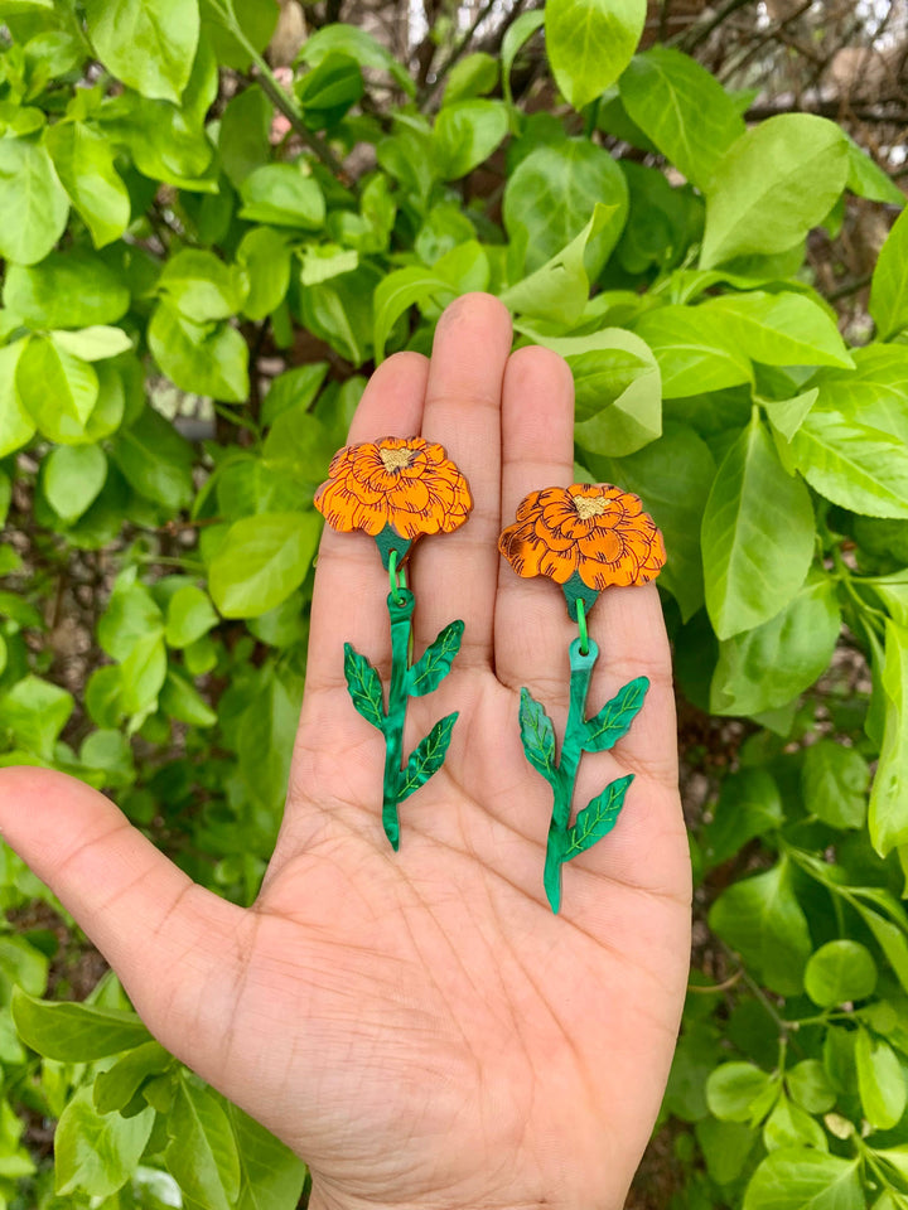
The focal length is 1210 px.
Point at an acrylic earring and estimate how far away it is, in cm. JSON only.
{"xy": [582, 570], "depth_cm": 25.4}
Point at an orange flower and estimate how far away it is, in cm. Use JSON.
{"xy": [584, 537], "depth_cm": 25.1}
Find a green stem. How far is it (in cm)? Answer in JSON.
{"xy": [569, 768], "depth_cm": 25.2}
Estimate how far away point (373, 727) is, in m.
0.26
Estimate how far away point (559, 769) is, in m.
0.25
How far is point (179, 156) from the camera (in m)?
0.24
